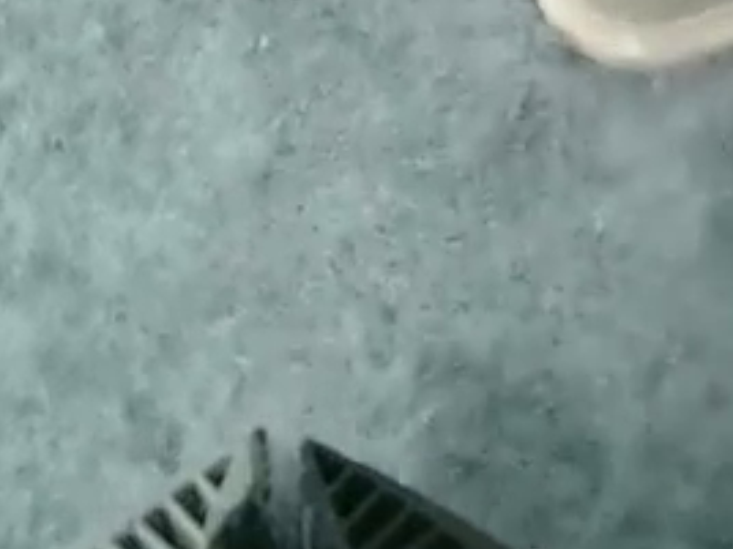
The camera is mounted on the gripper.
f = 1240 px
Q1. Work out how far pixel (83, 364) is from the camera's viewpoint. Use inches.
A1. 6.7

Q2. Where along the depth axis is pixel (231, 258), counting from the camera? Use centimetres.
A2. 17.2

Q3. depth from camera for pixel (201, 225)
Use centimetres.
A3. 17.4

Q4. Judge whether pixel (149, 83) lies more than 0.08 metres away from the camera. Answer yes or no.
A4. Yes.

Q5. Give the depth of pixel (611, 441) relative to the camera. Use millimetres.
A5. 155

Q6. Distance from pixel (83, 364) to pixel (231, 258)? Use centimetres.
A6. 2.5

